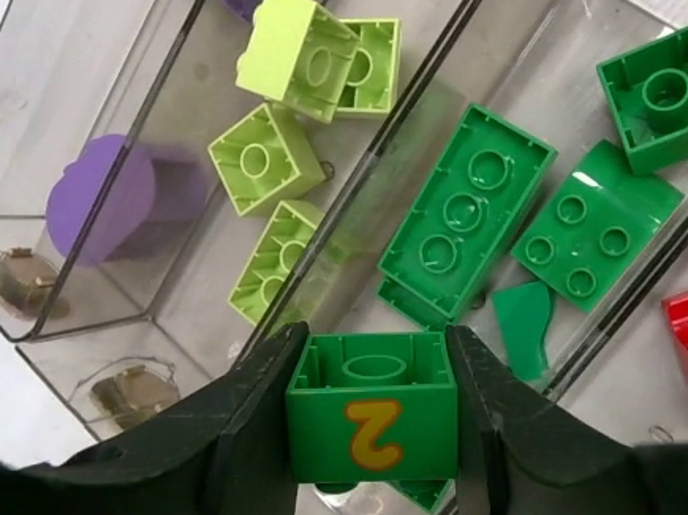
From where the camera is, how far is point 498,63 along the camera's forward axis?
20.9 centimetres

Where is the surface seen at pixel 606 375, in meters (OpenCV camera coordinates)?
(0.090, 0.040, 0.203)

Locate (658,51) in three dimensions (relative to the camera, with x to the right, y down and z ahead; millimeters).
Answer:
(91, -60, 171)

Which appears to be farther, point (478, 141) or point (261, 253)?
point (261, 253)

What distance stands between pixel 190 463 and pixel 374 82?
166 millimetres

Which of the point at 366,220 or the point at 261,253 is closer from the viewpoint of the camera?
the point at 366,220

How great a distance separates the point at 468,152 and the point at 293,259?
7.7cm

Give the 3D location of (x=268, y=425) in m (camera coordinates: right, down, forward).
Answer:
(-0.012, 0.027, 0.100)

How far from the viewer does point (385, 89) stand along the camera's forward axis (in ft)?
0.700

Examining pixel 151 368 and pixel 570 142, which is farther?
pixel 151 368

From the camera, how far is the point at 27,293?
0.267 meters

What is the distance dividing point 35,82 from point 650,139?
27.8cm

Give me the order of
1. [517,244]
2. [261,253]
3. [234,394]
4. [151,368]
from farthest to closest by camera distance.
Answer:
[151,368] → [261,253] → [517,244] → [234,394]

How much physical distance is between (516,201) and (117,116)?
19.6 centimetres

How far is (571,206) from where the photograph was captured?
0.611ft

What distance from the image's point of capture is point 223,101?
23.9 centimetres

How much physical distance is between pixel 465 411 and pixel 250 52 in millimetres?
141

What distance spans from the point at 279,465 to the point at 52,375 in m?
0.159

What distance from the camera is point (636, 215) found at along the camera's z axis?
0.177m

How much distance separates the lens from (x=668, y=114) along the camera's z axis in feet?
0.547

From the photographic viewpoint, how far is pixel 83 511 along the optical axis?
1.87 inches

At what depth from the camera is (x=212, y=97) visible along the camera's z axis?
9.17 inches

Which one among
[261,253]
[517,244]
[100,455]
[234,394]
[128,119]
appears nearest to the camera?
[100,455]
